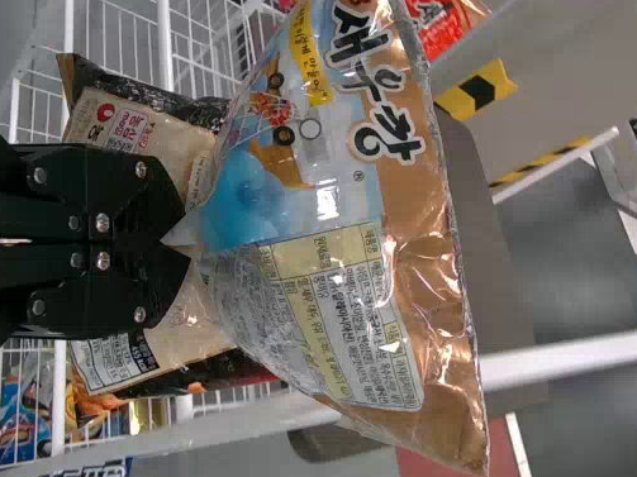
Operator: how far away is pixel column 546, row 12 from the camera in this shot
No need to be exact.
Robot: Around 1.5 metres
Operator: Tell me if pixel column 545, row 161 is beyond 4 metres from the camera.
Robot: No
Operator: What's the depth of pixel column 527, row 13 in this frame? No need to be exact.
Robot: Around 1.6 metres
Operator: How far apart, point to point, are pixel column 545, row 161 and pixel column 546, row 12? No need to be exact.
Robot: Around 0.8 metres
